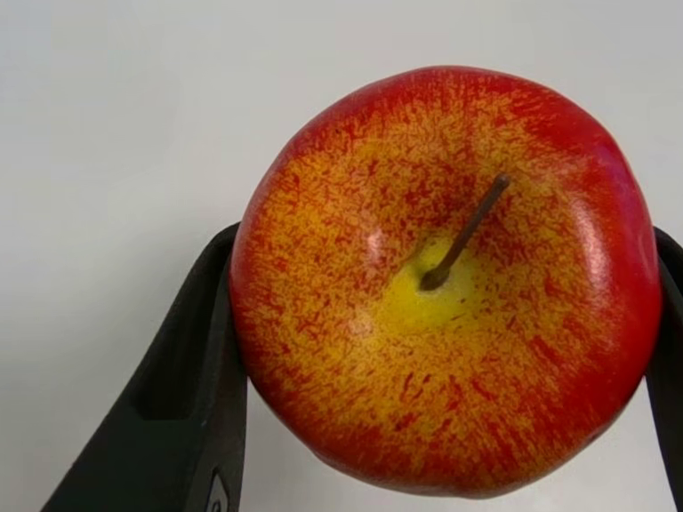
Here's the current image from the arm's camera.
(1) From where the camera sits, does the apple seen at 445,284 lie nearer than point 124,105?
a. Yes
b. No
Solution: a
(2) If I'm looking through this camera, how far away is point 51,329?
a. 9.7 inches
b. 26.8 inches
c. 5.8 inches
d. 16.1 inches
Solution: a
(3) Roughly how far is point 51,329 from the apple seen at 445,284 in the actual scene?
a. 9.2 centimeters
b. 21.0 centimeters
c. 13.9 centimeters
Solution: b
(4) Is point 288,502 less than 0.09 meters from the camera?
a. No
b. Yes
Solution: a
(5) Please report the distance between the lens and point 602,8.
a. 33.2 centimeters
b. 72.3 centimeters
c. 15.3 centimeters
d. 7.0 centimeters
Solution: a
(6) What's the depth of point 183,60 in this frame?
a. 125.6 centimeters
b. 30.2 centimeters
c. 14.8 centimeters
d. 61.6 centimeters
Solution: b
